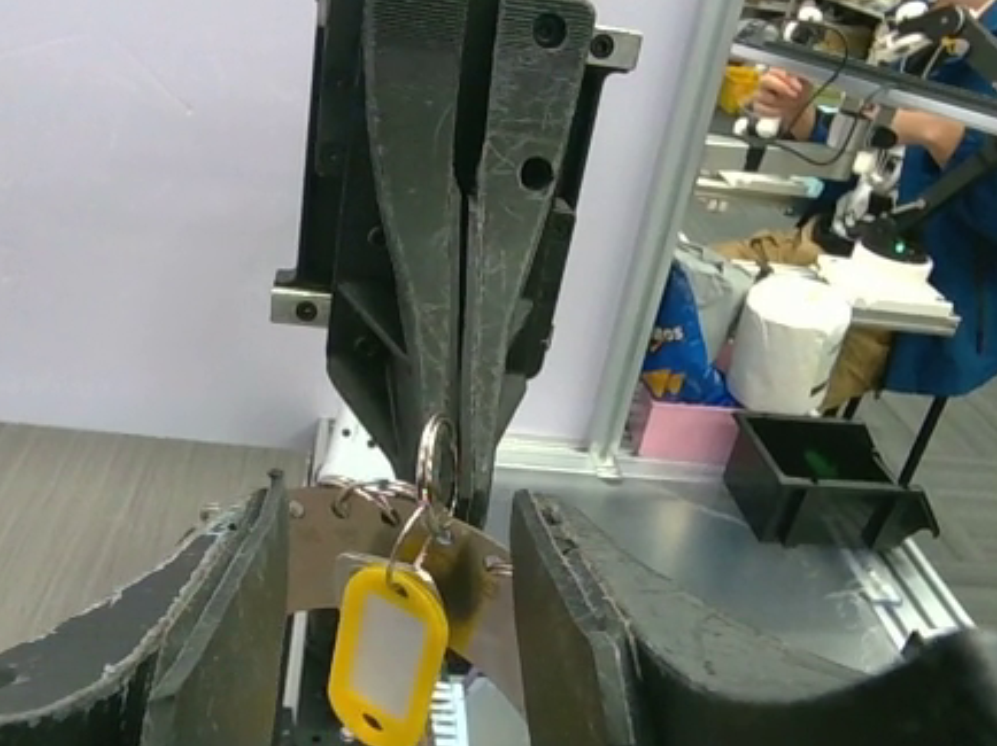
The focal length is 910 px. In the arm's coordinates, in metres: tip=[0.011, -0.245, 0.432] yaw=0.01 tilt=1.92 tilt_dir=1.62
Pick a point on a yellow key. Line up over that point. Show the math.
Yellow key: pixel (393, 625)
Where the gripper would land: (389, 624)
Gap right in the picture ≈ 0.001 m
Gap up in the picture ≈ 0.001 m
Picture right, in the arm's axes = (cos(yaw), sin(yaw)) = (cos(0.01), sin(0.01)) = (1.000, 0.010)
Picture up, in the arm's axes = (-sin(yaw), cos(yaw)) = (-0.010, 1.000)
Move = gap right × picture right + gap up × picture up = 0.001 × (1.000, 0.010) + 0.001 × (-0.010, 1.000) = (0.001, 0.001) m
Goal = tip + move = (0.011, -0.245) + (0.001, 0.001) = (0.012, -0.244) m
Distance to move = √(0.001² + 0.001²) = 0.001 m
Lined up already (within 0.02 m)? 0.001 < 0.02, so yes
